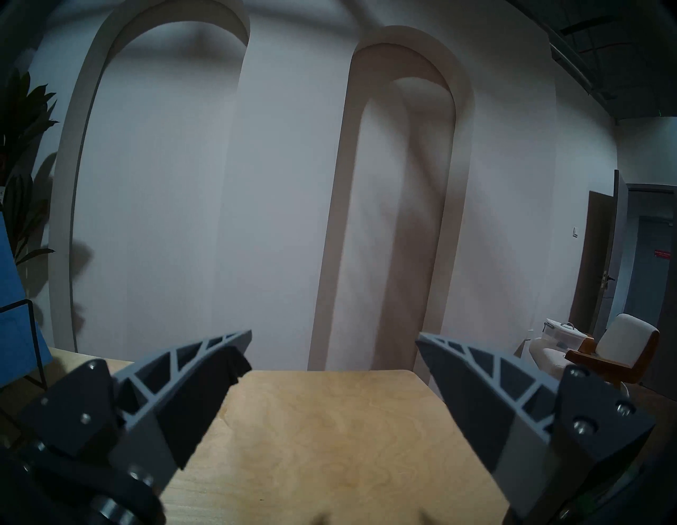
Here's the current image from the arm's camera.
<question>Depth reading at pixel (395, 497)?</question>
<answer>Approx. 21.8 cm</answer>
<question>Of pixel (542, 340) and pixel (244, 140), which lies nearer to the camera?</question>
<answer>Pixel (244, 140)</answer>
<question>Pixel (177, 115) further away than pixel (468, 266)? Yes or no?</question>
<answer>No</answer>
<question>Find the distance between pixel (345, 382) and the camera.</question>
<answer>Approx. 41.8 cm</answer>
<question>Camera distance of pixel (498, 261)?</question>
<answer>Approx. 158.7 cm</answer>
